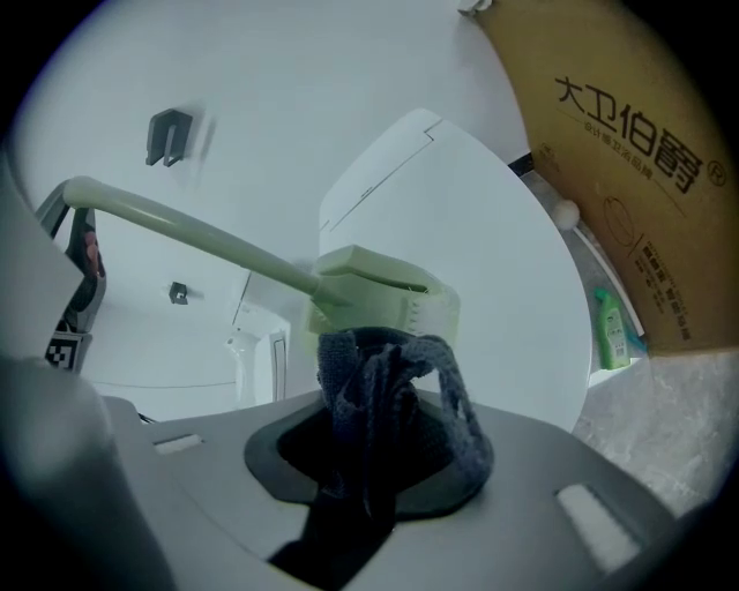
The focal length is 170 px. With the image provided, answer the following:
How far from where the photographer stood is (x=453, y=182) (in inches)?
7.99

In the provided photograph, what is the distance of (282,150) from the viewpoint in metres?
0.430

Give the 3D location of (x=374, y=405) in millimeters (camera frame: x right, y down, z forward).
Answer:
(2, 49, 73)

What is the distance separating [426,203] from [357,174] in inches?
10.60

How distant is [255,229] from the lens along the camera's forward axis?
2.253 feet

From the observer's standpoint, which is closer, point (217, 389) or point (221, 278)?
point (221, 278)

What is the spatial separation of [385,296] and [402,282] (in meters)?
0.020

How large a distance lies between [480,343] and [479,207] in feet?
0.510

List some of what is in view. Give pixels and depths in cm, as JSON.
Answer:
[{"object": "dark cloth", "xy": [387, 387], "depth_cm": 7.6}]

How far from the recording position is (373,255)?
0.140m

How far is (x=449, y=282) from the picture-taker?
0.188 meters

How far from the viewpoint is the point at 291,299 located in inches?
31.29

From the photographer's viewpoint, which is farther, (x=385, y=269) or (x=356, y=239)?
(x=356, y=239)

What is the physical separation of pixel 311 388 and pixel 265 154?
2.978 ft

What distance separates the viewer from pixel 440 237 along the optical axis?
207mm

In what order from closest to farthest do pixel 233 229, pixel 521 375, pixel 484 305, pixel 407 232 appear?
pixel 521 375 < pixel 484 305 < pixel 407 232 < pixel 233 229

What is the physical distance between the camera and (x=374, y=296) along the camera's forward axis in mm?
151

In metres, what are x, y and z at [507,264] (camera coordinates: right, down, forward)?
(0.135, -0.034, 0.144)
